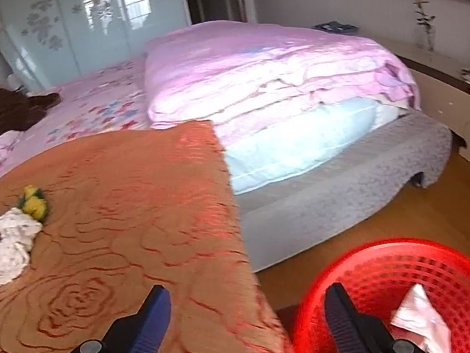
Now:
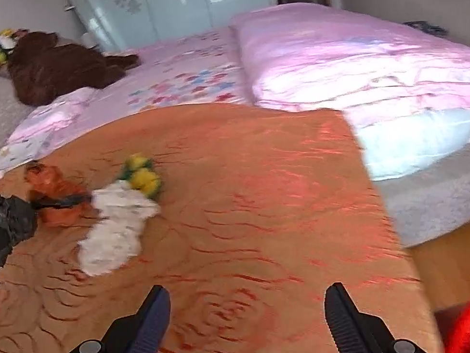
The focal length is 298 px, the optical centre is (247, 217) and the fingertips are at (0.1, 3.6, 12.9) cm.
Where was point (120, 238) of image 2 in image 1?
[13, 252]
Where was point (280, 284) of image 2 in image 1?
[123, 270]
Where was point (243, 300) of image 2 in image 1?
[94, 286]
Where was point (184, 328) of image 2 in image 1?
[54, 313]
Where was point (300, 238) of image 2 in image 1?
[144, 233]
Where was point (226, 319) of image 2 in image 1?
[81, 302]
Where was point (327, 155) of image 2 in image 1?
[179, 161]
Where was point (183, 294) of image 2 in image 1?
[55, 288]
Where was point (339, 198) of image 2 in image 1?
[181, 195]
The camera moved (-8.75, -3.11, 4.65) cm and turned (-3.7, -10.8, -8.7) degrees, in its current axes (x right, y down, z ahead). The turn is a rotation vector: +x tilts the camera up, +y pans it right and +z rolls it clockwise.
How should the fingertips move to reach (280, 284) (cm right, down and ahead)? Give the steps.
Same point in image 1: (123, 270)
Lens distortion: too large to triangulate
Depth ≈ 20.4 cm
Right of the camera = (x - centre x) × depth / focal length = (280 - 247) × 20.4 / 298 = 2.3 cm
Down from the camera = (y - centre y) × depth / focal length = (284 - 217) × 20.4 / 298 = 4.6 cm
Offset = (right, down, depth) - fingertips = (2.3, 4.6, 20.4) - (0.1, 3.6, 12.9) = (2.2, 1.0, 7.5) cm
Between the fingers? no
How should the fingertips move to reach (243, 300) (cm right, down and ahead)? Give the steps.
Same point in image 1: (94, 286)
Lens distortion: too large to triangulate
Depth ≈ 20.0 cm
Right of the camera = (x - centre x) × depth / focal length = (243 - 247) × 20.0 / 298 = -0.3 cm
Down from the camera = (y - centre y) × depth / focal length = (300 - 217) × 20.0 / 298 = 5.6 cm
Offset = (right, down, depth) - fingertips = (-0.3, 5.6, 20.0) - (0.1, 3.6, 12.9) = (-0.4, 2.0, 7.1) cm
Between the fingers? no
